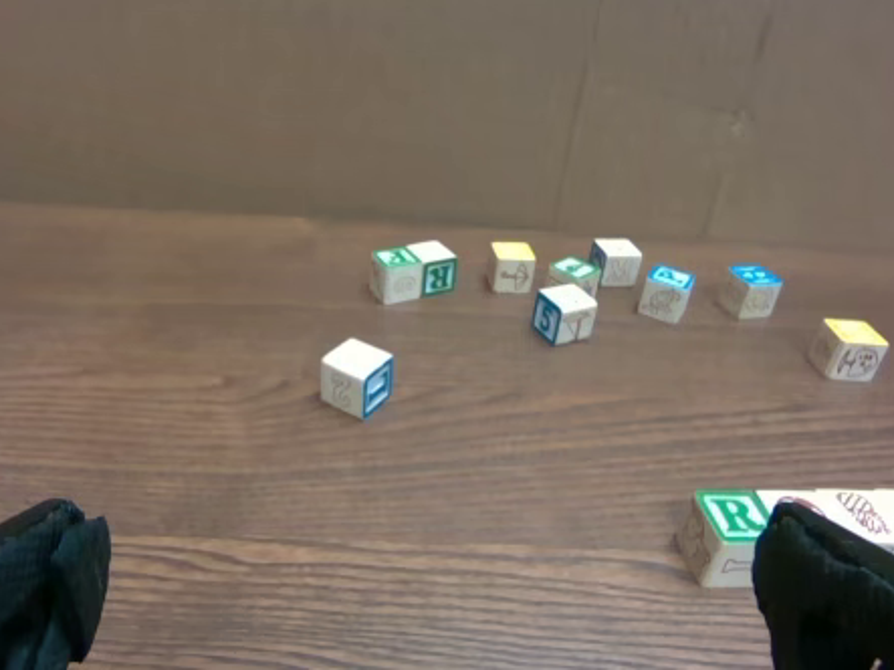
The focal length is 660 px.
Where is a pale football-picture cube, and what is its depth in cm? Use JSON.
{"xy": [358, 366], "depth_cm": 36.7}
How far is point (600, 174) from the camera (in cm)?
60.5
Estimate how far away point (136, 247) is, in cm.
54.5
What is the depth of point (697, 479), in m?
0.347
